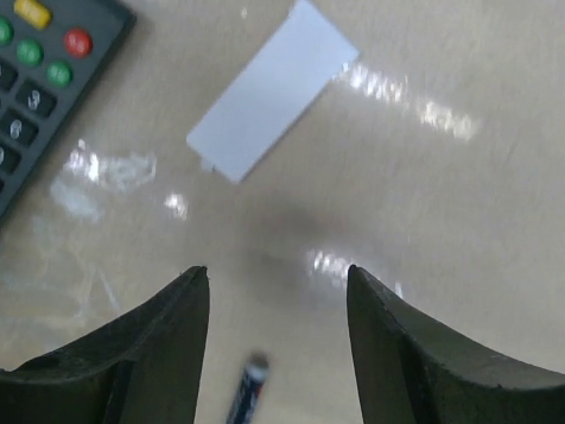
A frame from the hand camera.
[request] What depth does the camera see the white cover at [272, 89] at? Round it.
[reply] about 6 inches
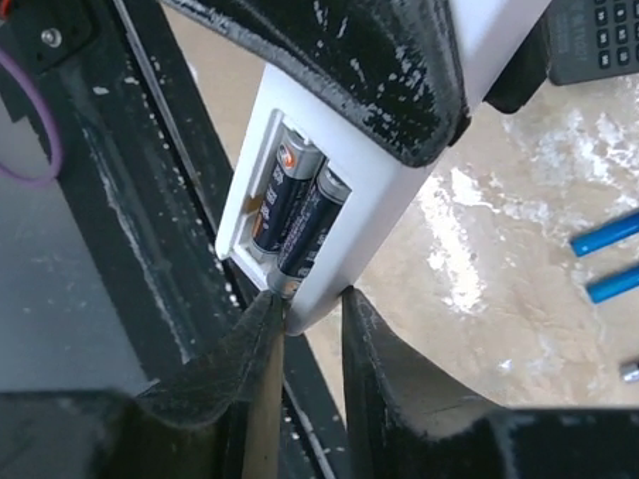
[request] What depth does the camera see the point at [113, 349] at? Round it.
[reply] about 18 inches
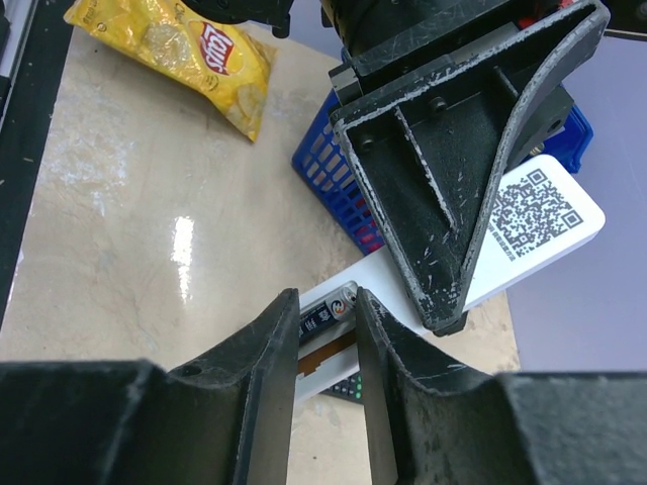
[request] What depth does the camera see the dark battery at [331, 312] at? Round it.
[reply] about 6 inches
